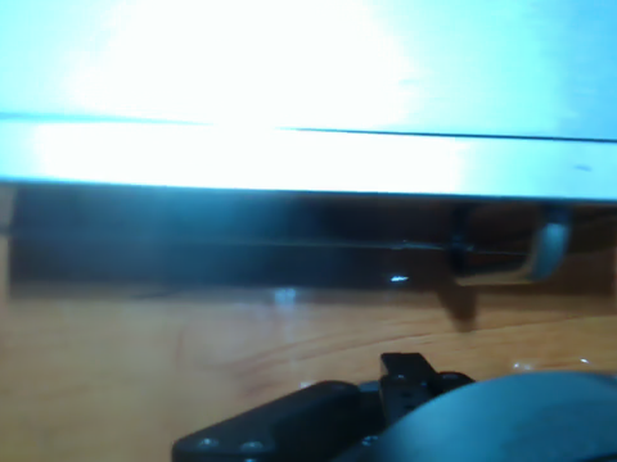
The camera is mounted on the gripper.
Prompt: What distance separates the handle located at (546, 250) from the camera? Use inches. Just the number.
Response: 10.2

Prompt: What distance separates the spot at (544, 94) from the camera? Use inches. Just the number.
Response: 8.9

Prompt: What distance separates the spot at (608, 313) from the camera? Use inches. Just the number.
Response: 19.2

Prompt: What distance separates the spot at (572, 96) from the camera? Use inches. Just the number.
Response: 8.9

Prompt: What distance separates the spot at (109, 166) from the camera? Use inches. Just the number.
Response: 8.7

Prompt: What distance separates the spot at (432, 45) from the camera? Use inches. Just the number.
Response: 8.9

